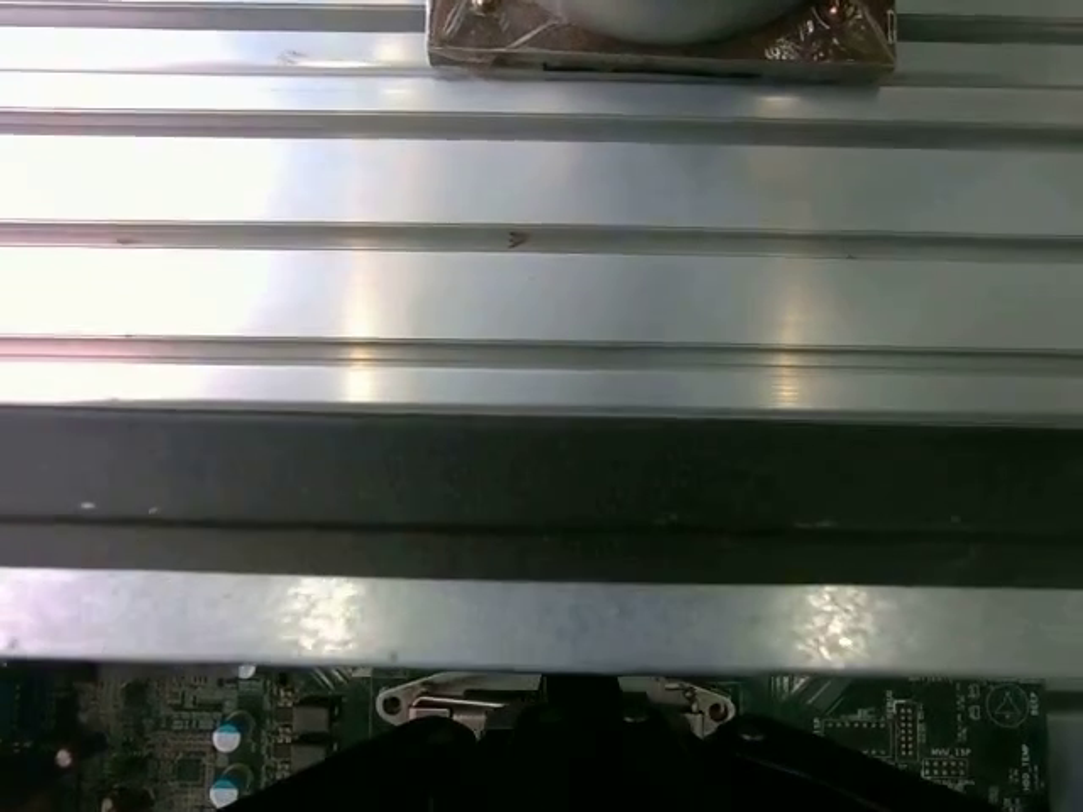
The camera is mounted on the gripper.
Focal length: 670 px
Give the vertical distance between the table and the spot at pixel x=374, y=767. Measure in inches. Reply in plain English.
It's 4.8 in up.
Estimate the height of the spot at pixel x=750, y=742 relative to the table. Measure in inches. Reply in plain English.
It's 4.4 in up.
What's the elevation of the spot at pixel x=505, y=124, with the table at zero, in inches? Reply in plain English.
It's 0.0 in up.
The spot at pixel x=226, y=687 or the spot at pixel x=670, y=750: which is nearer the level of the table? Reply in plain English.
It's the spot at pixel x=226, y=687.
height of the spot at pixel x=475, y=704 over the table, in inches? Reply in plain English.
It's 1.0 in up.
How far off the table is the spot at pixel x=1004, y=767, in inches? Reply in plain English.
Its height is 0.8 in.
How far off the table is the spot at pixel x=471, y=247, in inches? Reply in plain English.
It's 0.0 in up.
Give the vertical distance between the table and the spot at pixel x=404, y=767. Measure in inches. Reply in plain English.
Its height is 4.8 in.
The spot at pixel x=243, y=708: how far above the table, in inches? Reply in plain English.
Its height is 0.9 in.
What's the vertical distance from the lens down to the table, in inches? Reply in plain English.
It's 8.7 in up.
